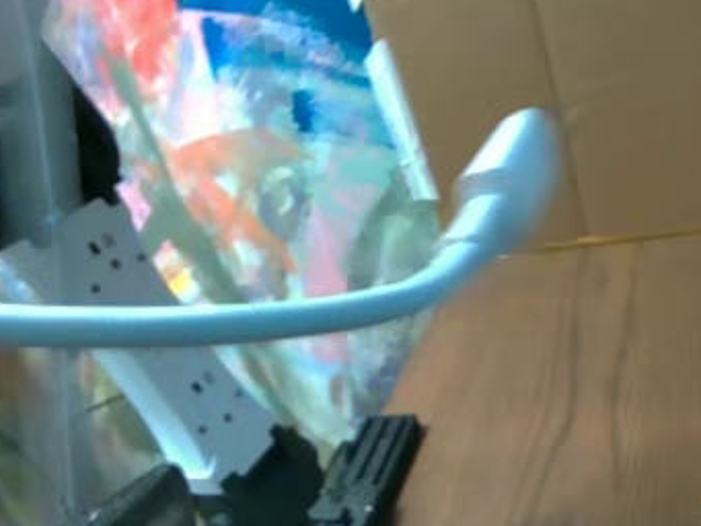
Question: Give me the range from the camera to the spot at pixel (329, 214).
Answer: Around 1.071 m.

Question: Estimate the distance from the camera to the spot at pixel (568, 253).
Answer: Close to 0.893 m.

Question: Which has the lower depth value, the spot at pixel (317, 9) or the spot at pixel (451, 407)?
Answer: The spot at pixel (451, 407) is closer to the camera.

Question: depth of the spot at pixel (249, 247)
Answer: Estimated at 1.176 m.

Question: Which would the camera see as farther away: the spot at pixel (79, 286) or the spot at pixel (140, 17)?
Answer: The spot at pixel (140, 17) lies farther out.

Question: How far apart, point to point, are the spot at pixel (79, 286) and the spot at pixel (249, 247)?
Answer: roughly 0.766 m

Question: From the spot at pixel (317, 9), how far is the spot at pixel (329, 214)?
Answer: My estimate is 0.308 m.

